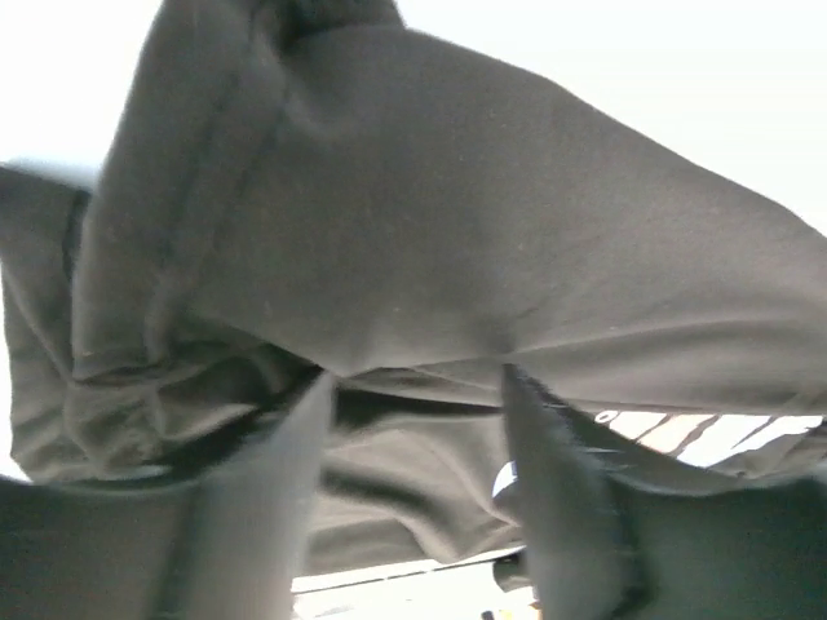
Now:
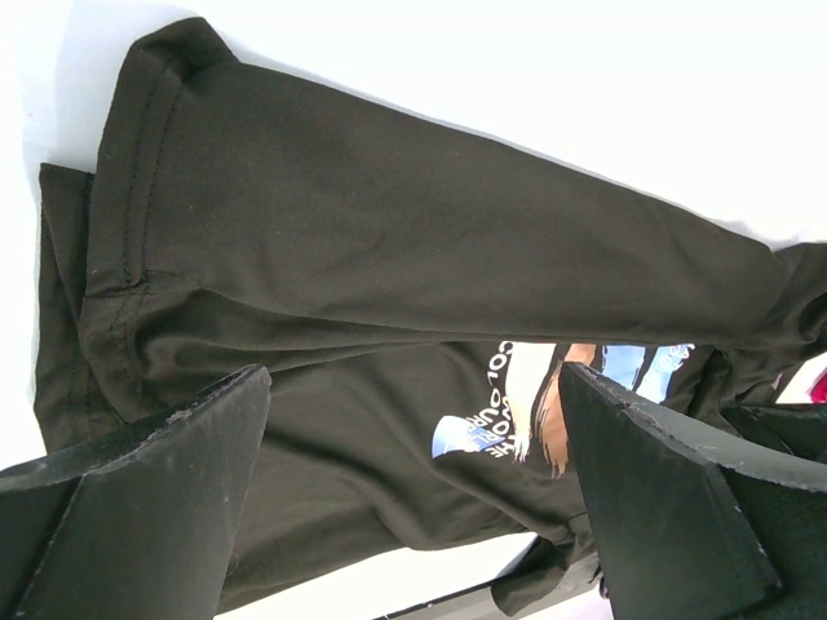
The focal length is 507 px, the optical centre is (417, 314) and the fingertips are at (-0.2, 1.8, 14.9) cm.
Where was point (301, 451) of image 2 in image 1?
[345, 487]
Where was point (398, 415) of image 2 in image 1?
[468, 464]
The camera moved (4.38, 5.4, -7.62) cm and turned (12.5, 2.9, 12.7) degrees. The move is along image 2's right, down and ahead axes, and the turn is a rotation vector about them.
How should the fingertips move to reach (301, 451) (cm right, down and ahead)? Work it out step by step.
Match in image 1: (345, 487)
Lens distortion: small
Without the rotation = (345, 487) rotated by (-12.5, -2.9, -12.7) degrees = (367, 640)
Disparity in y = 640 - 451 = 189 px
Pixels from centre = 640 - 314 = 326 px
Depth = (focal length * move down - pixels from centre * move ahead) / disparity = (507 * 5.4 - 326 * (-7.62)) / 189 = (2737.8 - (-2484.12)) / 189 = 5221.92 / 189 = 27.6 cm
Right of the camera = (x - centre x) * depth / focal length = (301 - 417) * 27.6 / 507 = -6.3 cm
Down from the camera = (y - centre y) * depth / focal length = (451 - 314) * 27.6 / 507 = 7.5 cm
From the fingertips = (right, down, depth) - fingertips = (-6.3, 7.5, 27.6) - (-0.2, 1.8, 14.9) = (-6.1, 5.7, 12.7) cm
Is that point where the fingertips would close? no
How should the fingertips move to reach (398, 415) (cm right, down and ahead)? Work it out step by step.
Match in image 1: (468, 464)
Lens distortion: small
Without the rotation = (468, 464) rotated by (-12.5, -2.9, -12.7) degrees = (493, 579)
Disparity in y = 579 - 415 = 164 px
Pixels from centre = 579 - 314 = 265 px
Depth = (focal length * move down - pixels from centre * move ahead) / disparity = (507 * 5.4 - 265 * (-7.62)) / 164 = (2737.8 - (-2019.3)) / 164 = 4757.1 / 164 = 29.0 cm
Right of the camera = (x - centre x) * depth / focal length = (398 - 417) * 29.0 / 507 = -1.1 cm
Down from the camera = (y - centre y) * depth / focal length = (415 - 314) * 29.0 / 507 = 5.8 cm
From the fingertips = (right, down, depth) - fingertips = (-1.1, 5.8, 29.0) - (-0.2, 1.8, 14.9) = (-0.9, 4.0, 14.1) cm
Is that point where the fingertips would close? no
